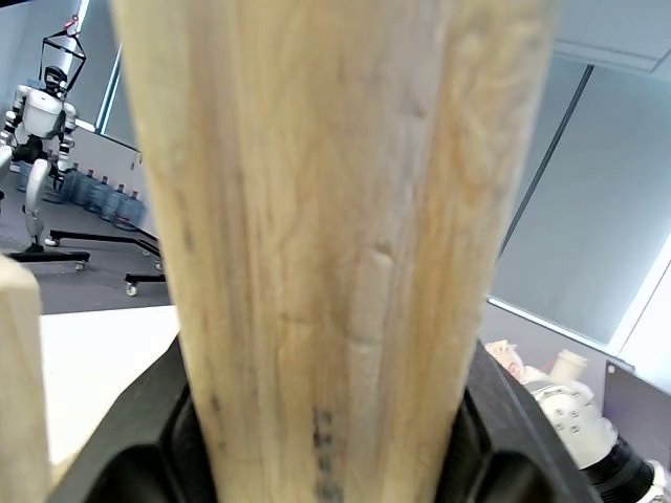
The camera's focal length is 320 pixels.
What's the range from the camera to point (365, 264)? Roughly is fine.
Roughly 2 inches
Camera-to-point (79, 378) range? Roughly is fine.
Roughly 14 inches
Need depth of point (364, 425) from the camera. Roughly is fine.
Roughly 2 inches
